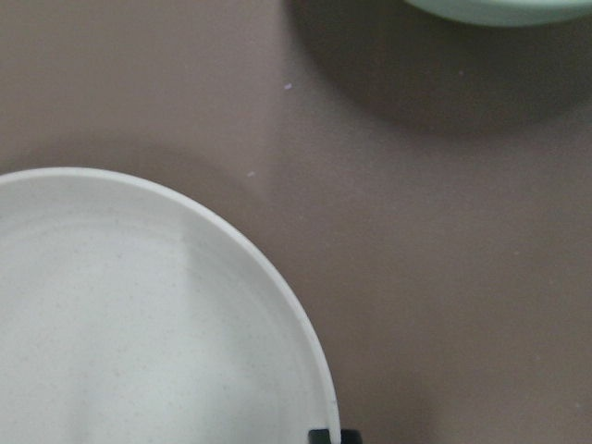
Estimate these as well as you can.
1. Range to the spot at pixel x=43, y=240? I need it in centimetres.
16.7 cm
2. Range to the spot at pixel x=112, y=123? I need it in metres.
0.173 m
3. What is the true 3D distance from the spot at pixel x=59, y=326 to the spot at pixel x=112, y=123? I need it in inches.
3.4 in
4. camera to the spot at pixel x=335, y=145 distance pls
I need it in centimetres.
16.2 cm
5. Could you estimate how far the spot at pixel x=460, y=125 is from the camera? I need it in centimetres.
15.5 cm
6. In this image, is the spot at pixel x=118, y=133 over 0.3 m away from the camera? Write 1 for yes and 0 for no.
0
